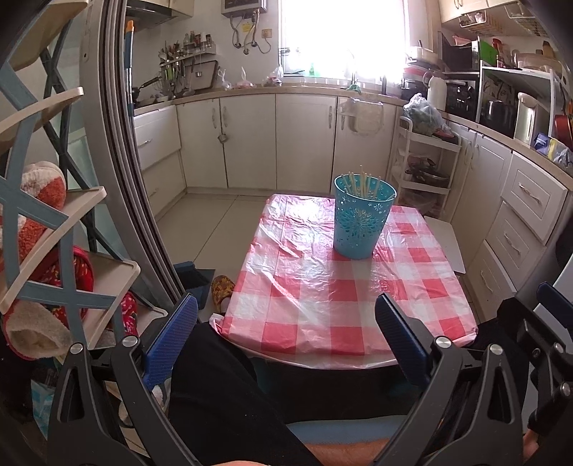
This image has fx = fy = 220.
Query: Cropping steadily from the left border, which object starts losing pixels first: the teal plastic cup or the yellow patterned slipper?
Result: The yellow patterned slipper
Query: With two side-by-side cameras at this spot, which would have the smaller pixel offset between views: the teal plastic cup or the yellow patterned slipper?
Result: The yellow patterned slipper
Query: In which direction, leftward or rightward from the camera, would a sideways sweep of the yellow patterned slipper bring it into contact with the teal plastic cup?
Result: Rightward
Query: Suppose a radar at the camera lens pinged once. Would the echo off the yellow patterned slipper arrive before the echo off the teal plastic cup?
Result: No
